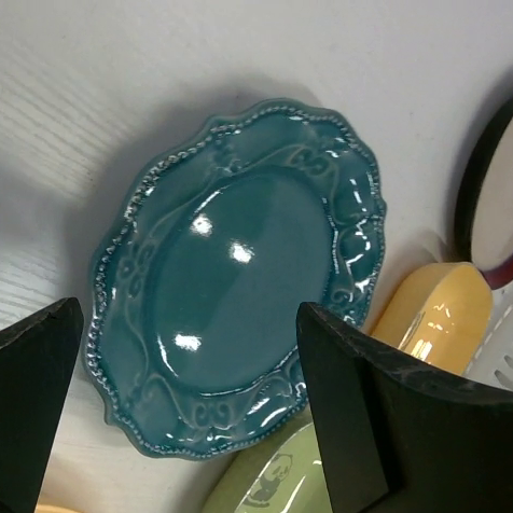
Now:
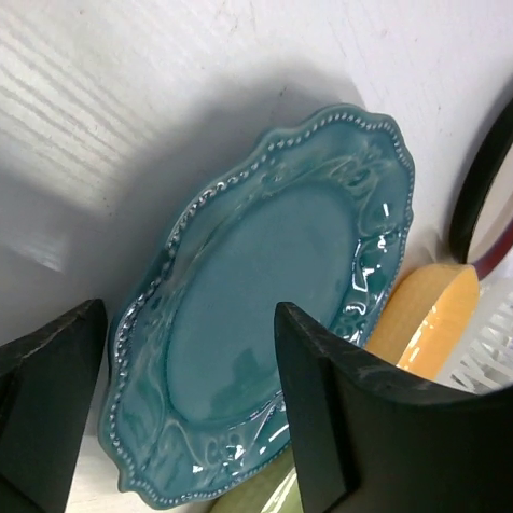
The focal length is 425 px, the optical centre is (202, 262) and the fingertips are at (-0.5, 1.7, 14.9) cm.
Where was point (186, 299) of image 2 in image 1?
[161, 259]
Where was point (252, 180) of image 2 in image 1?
[203, 157]
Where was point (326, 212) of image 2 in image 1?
[294, 199]
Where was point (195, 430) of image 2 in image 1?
[182, 391]
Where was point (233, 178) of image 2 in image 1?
[182, 152]
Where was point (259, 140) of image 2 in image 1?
[204, 124]
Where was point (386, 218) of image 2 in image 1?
[358, 207]
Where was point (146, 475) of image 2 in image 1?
[130, 414]
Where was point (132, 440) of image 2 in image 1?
[113, 373]
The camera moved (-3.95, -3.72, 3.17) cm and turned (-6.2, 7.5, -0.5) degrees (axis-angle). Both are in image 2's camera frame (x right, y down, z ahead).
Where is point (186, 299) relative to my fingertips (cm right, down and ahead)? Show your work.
Same point in image 1: (161, 259)
Lens distortion: small
Without the rotation = (161, 259) rotated by (6.2, -7.5, 0.5) degrees = (104, 212)
Parallax in y = 212 - 299 = -87 px
Pixels from centre = 212 - 262 = -50 px
Depth = (focal length × move down - pixels from centre × move ahead) / parallax = (425 × (-3.72) - (-50) × 3.17) / (-87) = (-1581 - (-158.5)) / (-87) = -1422.5 / (-87) = 16.4 cm
Right of the camera = (x - centre x) × depth / focal length = (186 - 202) × 16.4 / 425 = -0.6 cm
Down from the camera = (y - centre y) × depth / focal length = (299 - 262) × 16.4 / 425 = 1.4 cm
Offset = (right, down, depth) - fingertips = (-0.6, 1.4, 16.4) - (-0.5, 1.7, 14.9) = (-0.1, -0.3, 1.5) cm
Between the fingers? maybe
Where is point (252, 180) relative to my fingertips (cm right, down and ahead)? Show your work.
Same point in image 1: (203, 157)
Lens distortion: small
Without the rotation = (203, 157) rotated by (6.2, -7.5, 0.5) degrees = (147, 105)
Parallax in x = 147 - 252 = -105 px
Pixels from centre = 147 - 202 = -55 px
Depth = (focal length × move right - pixels from centre × move ahead) / parallax = (425 × (-3.95) - (-55) × 3.17) / (-105) = (-1678.75 - (-174.35)) / (-105) = -1504.4 / (-105) = 14.3 cm
Right of the camera = (x - centre x) × depth / focal length = (252 - 202) × 14.3 / 425 = 1.7 cm
Down from the camera = (y - centre y) × depth / focal length = (180 - 262) × 14.3 / 425 = -2.8 cm
Offset = (right, down, depth) - fingertips = (1.7, -2.8, 14.3) - (-0.5, 1.7, 14.9) = (2.2, -4.5, -0.6) cm
Between the fingers? no
